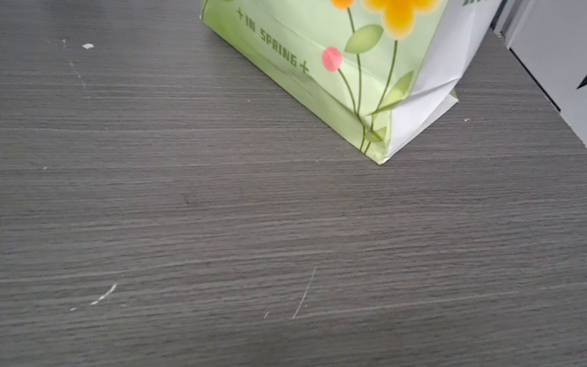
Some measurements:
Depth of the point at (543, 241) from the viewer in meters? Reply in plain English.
Roughly 0.184 meters.
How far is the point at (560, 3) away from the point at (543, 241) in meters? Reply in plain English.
~0.305 meters
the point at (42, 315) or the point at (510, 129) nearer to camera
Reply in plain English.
That's the point at (42, 315).
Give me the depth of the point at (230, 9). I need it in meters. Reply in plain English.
That's 0.264 meters.
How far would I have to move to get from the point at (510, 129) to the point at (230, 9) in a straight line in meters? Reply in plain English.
Roughly 0.236 meters in a straight line.
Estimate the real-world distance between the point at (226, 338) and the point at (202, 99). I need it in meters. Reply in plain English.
It comes to 0.167 meters.
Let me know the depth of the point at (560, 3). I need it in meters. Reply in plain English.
Depth: 0.343 meters.
